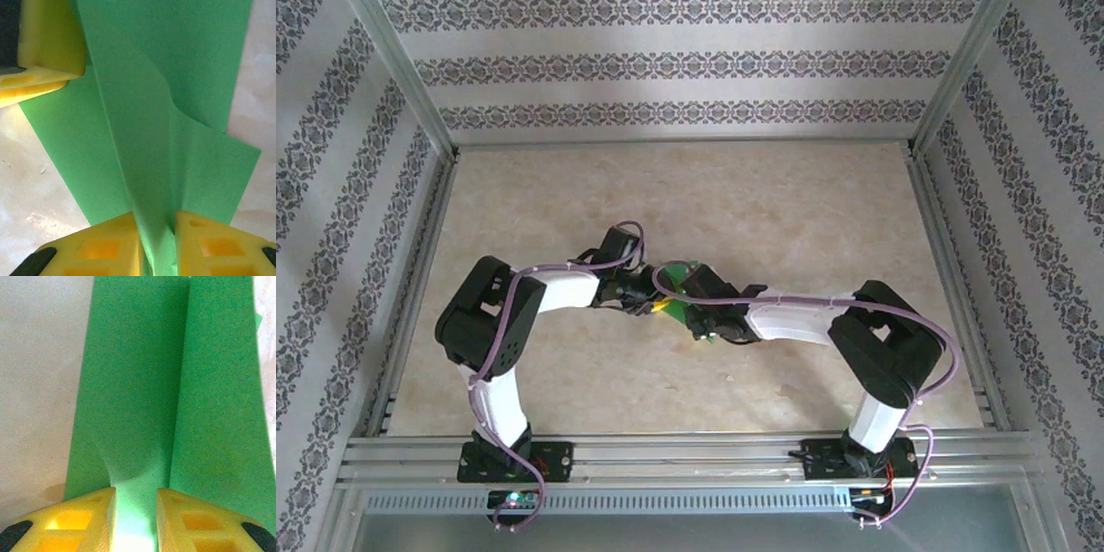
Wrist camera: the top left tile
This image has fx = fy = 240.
Distance, please: fingertips to the paper at (165, 92). I need it in centimetres. Round it.
=> 5
